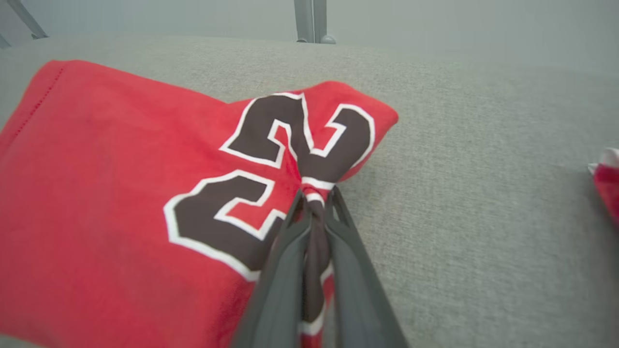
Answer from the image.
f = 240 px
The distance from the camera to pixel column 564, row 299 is 10.4 cm.
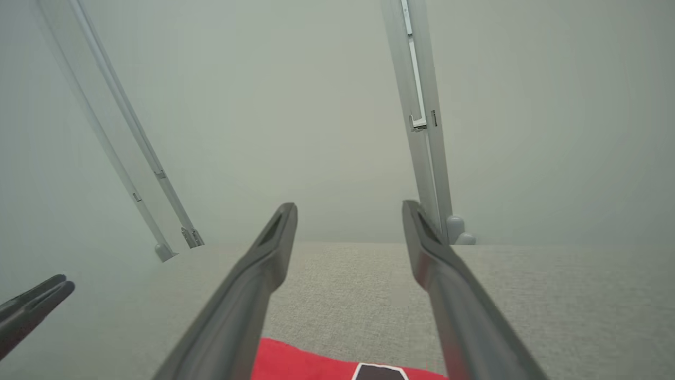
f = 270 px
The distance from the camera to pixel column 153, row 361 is 29.9 cm.
